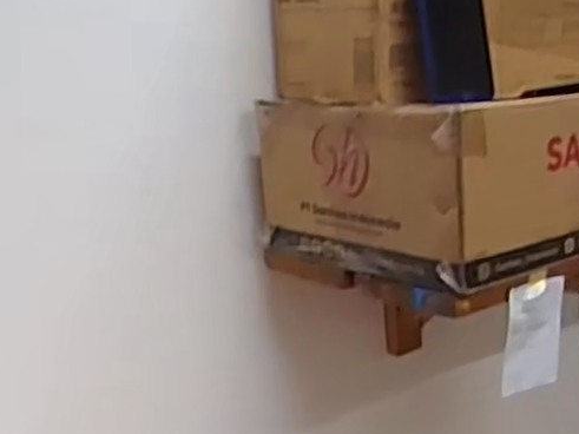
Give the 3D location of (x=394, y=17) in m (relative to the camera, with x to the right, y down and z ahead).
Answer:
(0.096, -0.177, 0.783)

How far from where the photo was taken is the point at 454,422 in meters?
1.311

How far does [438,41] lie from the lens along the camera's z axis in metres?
0.784

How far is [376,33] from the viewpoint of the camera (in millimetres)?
788

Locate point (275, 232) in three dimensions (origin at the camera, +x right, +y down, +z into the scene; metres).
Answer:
(-0.012, 0.018, 0.929)

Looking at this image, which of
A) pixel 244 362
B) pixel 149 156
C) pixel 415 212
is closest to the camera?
pixel 415 212

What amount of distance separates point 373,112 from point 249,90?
212 millimetres

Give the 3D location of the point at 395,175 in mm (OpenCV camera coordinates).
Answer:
(95, -36, 755)

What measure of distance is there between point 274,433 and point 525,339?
0.448 metres

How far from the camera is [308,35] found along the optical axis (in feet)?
2.868

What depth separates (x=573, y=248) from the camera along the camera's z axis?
79.1 cm

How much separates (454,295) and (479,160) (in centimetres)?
11.5

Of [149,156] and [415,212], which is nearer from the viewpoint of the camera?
[415,212]

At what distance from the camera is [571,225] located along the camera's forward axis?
0.790 m

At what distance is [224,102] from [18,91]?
0.212 meters

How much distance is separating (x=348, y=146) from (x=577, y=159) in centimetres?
21.1

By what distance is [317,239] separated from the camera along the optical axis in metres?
0.865

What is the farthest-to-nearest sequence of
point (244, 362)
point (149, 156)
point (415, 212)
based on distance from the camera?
point (244, 362) > point (149, 156) > point (415, 212)

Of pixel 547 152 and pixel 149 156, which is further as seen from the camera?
pixel 149 156

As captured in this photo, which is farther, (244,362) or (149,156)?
(244,362)

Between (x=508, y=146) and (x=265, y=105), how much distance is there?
0.921 ft

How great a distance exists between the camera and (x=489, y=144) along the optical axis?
706 millimetres

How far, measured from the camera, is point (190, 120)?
35.03 inches
